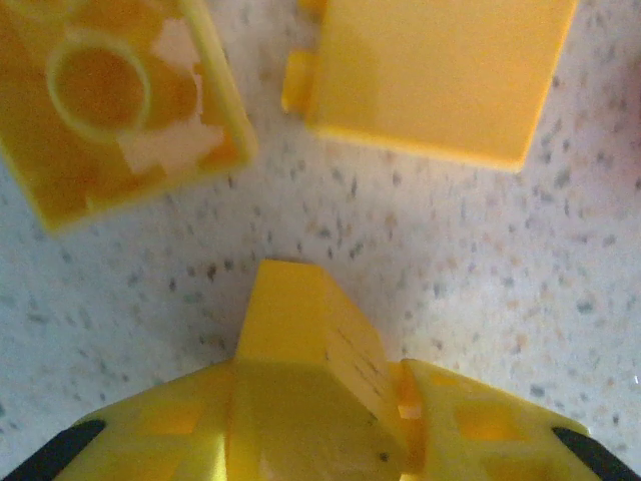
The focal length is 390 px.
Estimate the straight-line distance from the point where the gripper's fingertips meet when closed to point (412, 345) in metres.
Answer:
0.023

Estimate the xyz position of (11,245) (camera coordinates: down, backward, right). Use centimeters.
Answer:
(0.1, -7.9, -6.3)

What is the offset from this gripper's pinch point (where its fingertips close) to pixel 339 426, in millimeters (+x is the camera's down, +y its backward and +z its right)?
(-6, 34, 2)

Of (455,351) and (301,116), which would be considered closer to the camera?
(301,116)

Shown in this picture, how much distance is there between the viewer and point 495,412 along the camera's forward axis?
6.6 cm

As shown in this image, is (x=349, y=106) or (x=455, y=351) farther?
(x=455, y=351)

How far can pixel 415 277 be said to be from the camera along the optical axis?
9.0 centimetres

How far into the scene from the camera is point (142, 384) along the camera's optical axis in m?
0.093

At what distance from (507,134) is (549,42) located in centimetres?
1.5

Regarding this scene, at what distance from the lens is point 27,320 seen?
8.5 centimetres

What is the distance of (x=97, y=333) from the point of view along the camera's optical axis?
8.7cm

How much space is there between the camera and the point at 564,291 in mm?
95

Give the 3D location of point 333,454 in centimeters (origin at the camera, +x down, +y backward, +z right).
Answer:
(3.4, -6.1, 0.2)

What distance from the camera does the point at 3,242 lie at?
7.9 centimetres

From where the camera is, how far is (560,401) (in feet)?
0.352

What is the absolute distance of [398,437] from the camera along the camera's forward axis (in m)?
0.062

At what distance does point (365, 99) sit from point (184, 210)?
43 millimetres

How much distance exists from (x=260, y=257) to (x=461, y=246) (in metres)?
0.045

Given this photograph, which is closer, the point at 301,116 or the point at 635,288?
the point at 301,116

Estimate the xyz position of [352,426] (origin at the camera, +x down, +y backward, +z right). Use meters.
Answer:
(0.029, -0.060, 0.005)

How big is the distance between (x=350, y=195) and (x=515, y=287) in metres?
0.047

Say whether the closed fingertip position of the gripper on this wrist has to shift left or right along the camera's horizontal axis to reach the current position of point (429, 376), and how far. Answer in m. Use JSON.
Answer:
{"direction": "right", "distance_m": 0.021}

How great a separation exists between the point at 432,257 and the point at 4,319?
9.5cm

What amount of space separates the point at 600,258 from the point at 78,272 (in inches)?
4.71

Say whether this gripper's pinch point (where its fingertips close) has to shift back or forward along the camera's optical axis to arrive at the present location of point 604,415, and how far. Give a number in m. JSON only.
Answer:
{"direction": "forward", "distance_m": 0.018}
